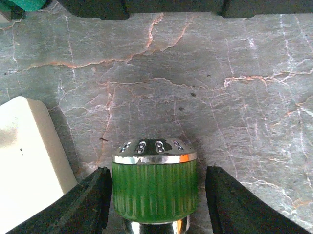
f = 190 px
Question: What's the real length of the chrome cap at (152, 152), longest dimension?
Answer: I'd guess 3.8 centimetres.

